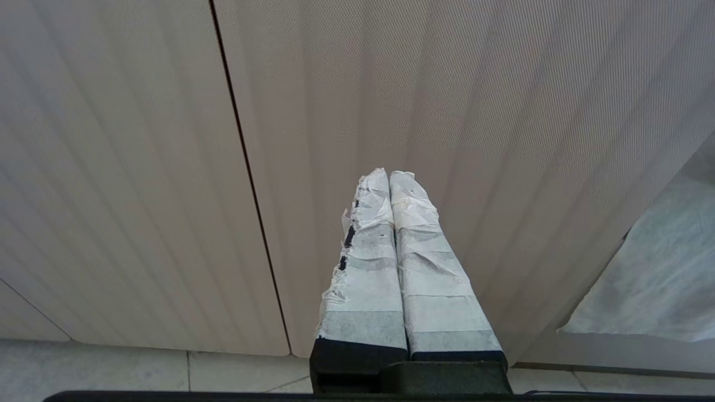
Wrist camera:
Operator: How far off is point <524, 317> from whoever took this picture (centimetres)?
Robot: Depth: 54.9 centimetres.
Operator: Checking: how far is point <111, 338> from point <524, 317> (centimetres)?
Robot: It comes to 71.3 centimetres.
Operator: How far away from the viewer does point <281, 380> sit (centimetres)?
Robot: That's 69.2 centimetres.
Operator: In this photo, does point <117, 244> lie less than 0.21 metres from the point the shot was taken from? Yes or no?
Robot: No
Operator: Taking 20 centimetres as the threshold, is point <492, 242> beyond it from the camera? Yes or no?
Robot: Yes
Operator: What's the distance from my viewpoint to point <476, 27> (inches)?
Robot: Roughly 10.2 inches.
